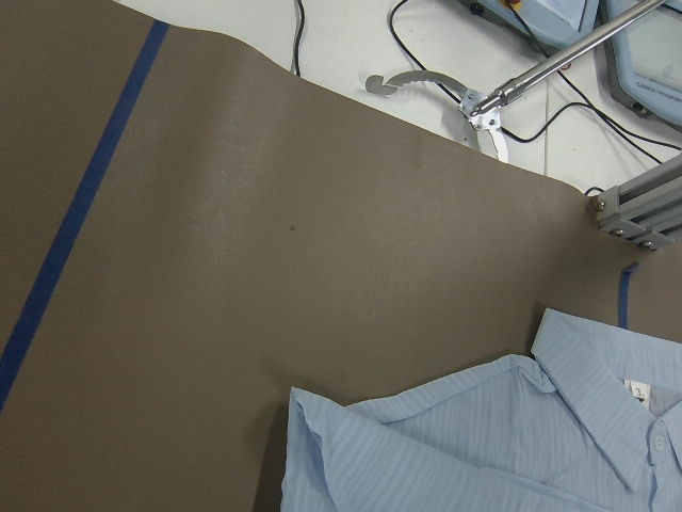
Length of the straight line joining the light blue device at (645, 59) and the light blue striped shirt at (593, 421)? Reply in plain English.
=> They're about 54.7 cm apart.
